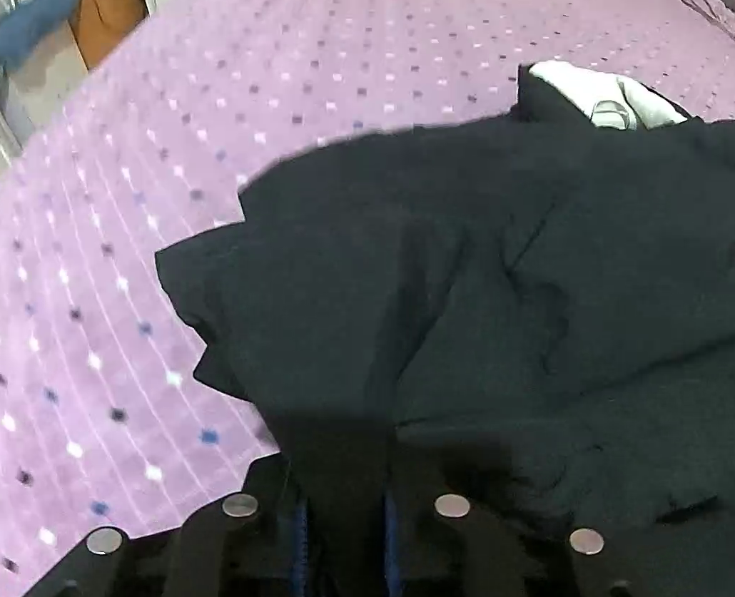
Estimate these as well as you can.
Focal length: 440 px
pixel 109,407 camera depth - 8 inches
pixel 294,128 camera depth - 13 inches
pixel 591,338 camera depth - 6 inches
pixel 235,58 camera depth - 16 inches
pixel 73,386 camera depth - 8 inches
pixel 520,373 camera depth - 6 inches
